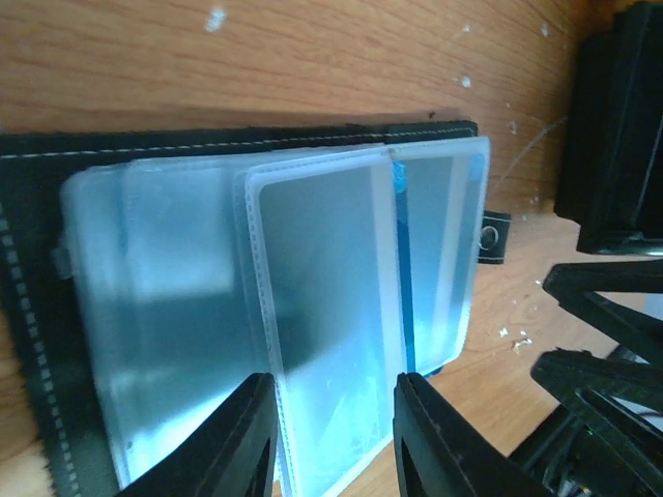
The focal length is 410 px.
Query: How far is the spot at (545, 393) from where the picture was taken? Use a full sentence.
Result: The distance between the lens and the spot at (545, 393) is 349 mm.
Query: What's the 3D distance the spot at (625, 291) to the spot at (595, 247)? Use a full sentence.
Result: distance from the spot at (625, 291) to the spot at (595, 247) is roughly 67 mm
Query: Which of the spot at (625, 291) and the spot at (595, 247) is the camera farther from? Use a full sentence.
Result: Between the spot at (625, 291) and the spot at (595, 247), the one lying at greater depth is the spot at (595, 247).
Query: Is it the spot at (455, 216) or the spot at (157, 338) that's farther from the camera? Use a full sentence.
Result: Depth comparison of the spot at (455, 216) and the spot at (157, 338): the farther is the spot at (455, 216).
